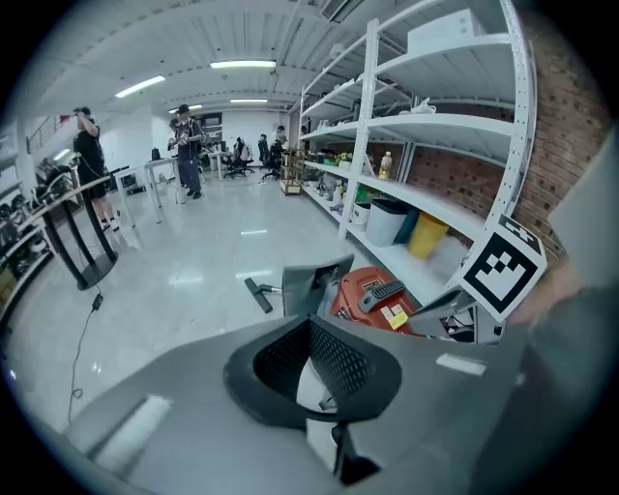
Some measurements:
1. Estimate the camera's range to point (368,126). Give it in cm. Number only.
83
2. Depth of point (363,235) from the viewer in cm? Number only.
109
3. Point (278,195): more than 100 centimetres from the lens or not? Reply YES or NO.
YES
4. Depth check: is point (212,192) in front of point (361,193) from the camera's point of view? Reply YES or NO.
NO
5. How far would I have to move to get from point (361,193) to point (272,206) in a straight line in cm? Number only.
118
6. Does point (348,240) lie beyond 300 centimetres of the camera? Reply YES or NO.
NO
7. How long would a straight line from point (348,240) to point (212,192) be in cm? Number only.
270
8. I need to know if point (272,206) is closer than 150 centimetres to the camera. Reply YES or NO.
NO
